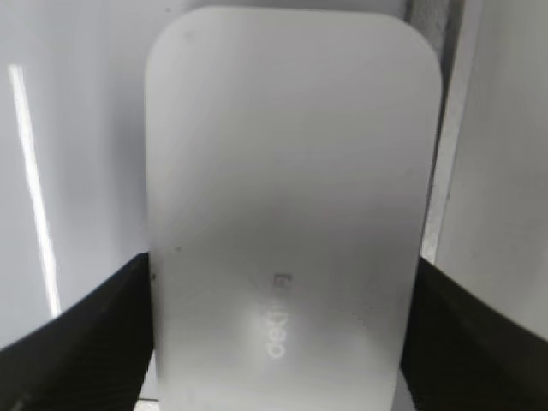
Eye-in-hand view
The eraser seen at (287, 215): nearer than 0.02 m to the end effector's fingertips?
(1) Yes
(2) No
(2)
